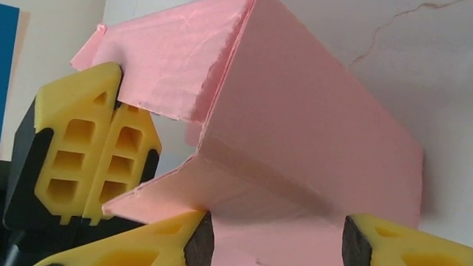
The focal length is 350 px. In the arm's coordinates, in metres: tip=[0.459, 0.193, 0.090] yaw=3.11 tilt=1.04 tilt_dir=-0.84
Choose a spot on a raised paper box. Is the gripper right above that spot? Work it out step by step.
Raised paper box: at (301, 122)
Going straight down, the gripper lands at: (285, 227)
Offset right in the image ≈ 0.011 m
Offset up in the image ≈ 0.028 m
Image right, in the arm's axes = (cos(yaw), sin(yaw)) = (cos(3.11), sin(3.11)) = (-1.000, 0.032)
Image up, in the arm's axes = (-sin(yaw), cos(yaw)) = (-0.032, -1.000)
Move = offset right × image right + offset up × image up = 0.011 × (-1.000, 0.032) + 0.028 × (-0.032, -1.000) = (-0.012, -0.028) m
Goal = tip + move = (0.459, 0.193) + (-0.012, -0.028) = (0.447, 0.165) m
Distance to move = √((-0.012)² + (-0.028)²) = 0.030 m
Lined up (within 0.02 m)? 0.030 ≥ 0.02, so no
